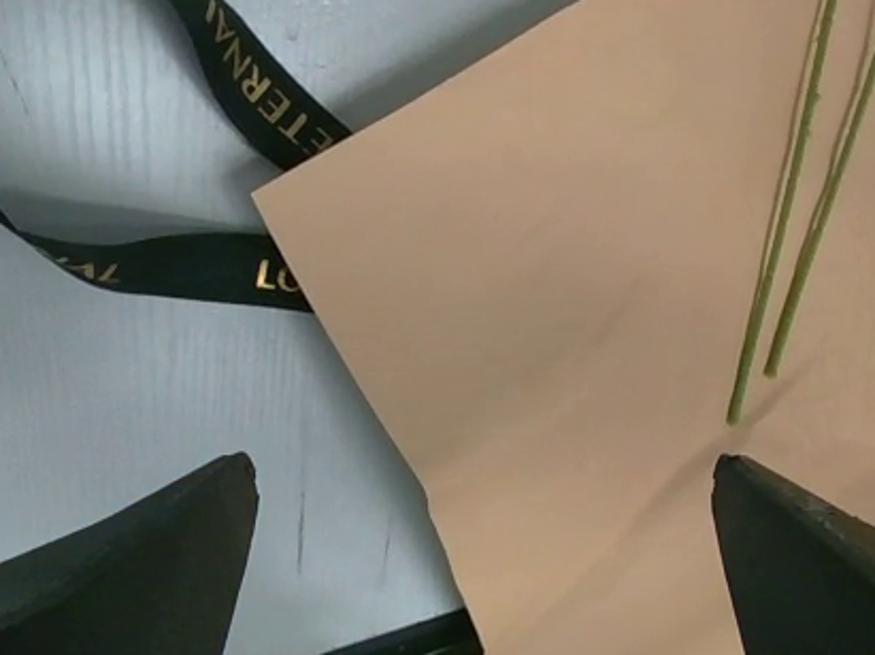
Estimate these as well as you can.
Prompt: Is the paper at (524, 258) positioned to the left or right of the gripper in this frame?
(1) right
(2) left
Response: (1) right

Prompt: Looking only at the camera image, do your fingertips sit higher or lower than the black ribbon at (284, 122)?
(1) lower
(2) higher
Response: (1) lower

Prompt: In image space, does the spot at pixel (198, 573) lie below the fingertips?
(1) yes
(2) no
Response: (1) yes

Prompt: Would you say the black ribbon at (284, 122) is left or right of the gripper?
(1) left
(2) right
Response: (1) left

